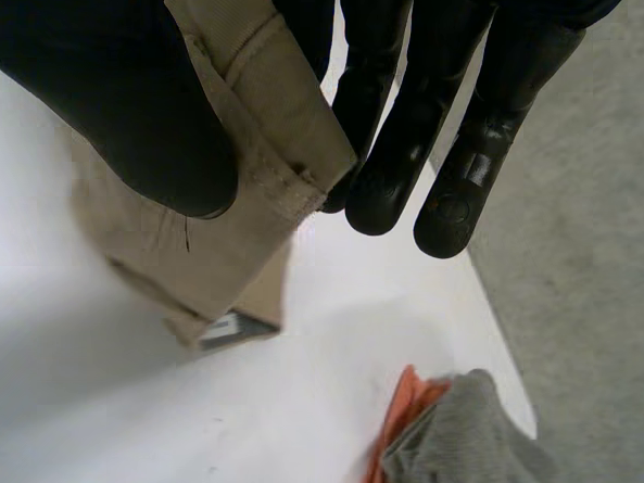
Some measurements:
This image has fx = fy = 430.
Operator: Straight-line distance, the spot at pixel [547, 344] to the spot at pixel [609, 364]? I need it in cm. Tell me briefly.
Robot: About 8.8 cm, straight-line.
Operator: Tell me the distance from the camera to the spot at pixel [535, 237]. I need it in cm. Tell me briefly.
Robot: Close to 70.7 cm.
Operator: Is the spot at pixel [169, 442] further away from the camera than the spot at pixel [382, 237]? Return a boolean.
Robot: False
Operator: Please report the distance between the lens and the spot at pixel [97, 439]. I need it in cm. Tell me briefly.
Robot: 26.3 cm from the camera.
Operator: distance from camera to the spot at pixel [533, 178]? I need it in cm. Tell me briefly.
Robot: Estimated at 69.6 cm.
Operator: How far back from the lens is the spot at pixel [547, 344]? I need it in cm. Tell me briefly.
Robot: Depth: 71.9 cm.
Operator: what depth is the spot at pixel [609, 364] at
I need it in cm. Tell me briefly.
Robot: The camera is 66.6 cm from the spot at pixel [609, 364].
